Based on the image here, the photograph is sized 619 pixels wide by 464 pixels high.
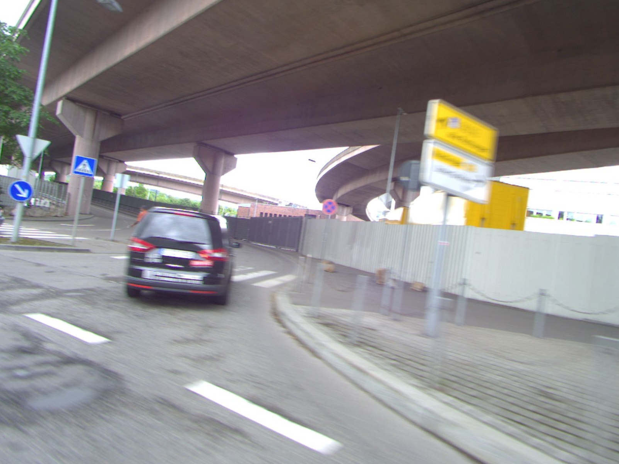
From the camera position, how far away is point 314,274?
15420 mm

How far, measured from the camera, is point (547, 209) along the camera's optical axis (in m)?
51.6

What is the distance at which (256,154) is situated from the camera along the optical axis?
153 ft

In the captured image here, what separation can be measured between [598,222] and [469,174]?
62032 mm

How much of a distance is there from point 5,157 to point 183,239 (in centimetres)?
2744

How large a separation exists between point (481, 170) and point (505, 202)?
32.0ft

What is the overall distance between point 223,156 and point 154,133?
15030mm

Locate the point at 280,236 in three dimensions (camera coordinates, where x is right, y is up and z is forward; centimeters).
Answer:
(-236, -39, 3137)

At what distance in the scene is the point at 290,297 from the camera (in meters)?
8.58

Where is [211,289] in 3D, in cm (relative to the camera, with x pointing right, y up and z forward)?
(-165, -93, 656)

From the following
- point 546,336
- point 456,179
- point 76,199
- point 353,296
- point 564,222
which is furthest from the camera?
point 564,222

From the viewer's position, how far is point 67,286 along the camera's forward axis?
291 inches

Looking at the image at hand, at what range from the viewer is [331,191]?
7552cm

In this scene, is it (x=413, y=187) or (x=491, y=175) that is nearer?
(x=491, y=175)

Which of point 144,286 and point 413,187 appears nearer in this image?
point 144,286

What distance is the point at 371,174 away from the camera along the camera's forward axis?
170 ft

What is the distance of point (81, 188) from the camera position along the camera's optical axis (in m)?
37.9

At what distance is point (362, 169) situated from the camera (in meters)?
53.1

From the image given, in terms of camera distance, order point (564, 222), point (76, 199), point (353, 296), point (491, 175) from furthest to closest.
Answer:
point (564, 222) → point (76, 199) → point (353, 296) → point (491, 175)

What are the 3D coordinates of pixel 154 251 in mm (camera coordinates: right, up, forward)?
(-2557, -308, 6470)

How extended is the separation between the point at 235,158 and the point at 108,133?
1454cm

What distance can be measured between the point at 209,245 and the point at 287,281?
5970mm
